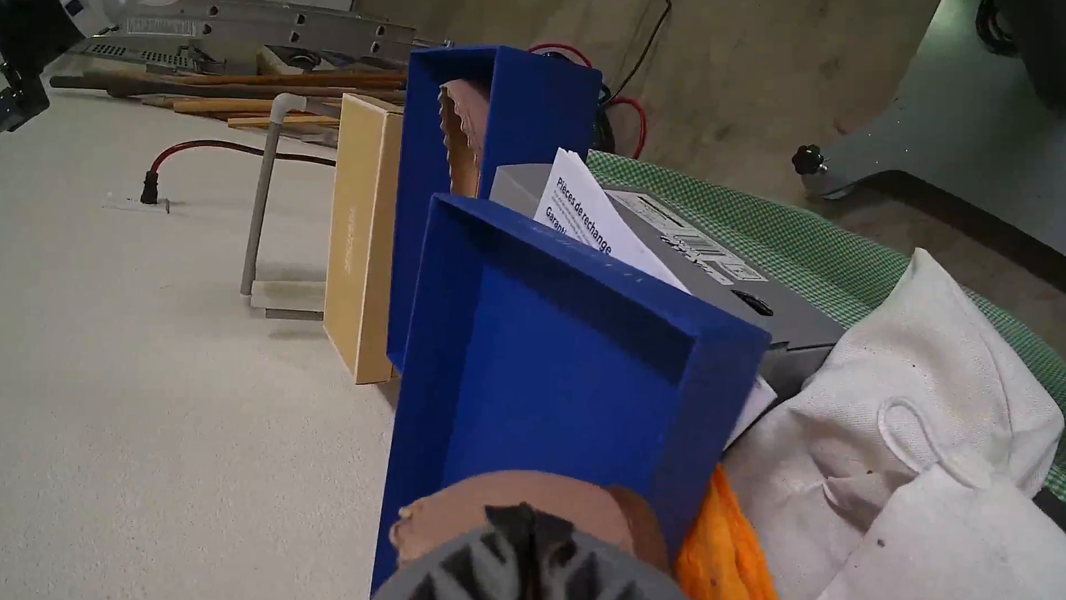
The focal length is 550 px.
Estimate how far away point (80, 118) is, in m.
1.184
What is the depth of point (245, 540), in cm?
45.2
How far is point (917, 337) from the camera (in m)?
0.208
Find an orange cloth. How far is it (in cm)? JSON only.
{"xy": [721, 568], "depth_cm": 17.9}
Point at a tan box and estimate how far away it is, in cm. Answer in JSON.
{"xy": [369, 143], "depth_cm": 51.1}
